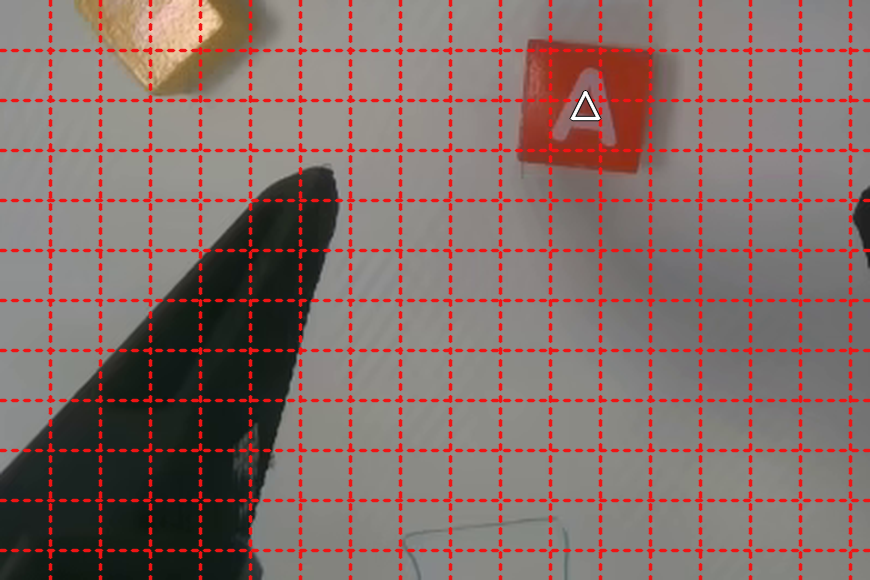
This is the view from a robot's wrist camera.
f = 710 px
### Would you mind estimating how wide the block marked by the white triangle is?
I'd say 0.029 m.

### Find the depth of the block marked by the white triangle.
Roughly 0.170 m from the viewpoint.

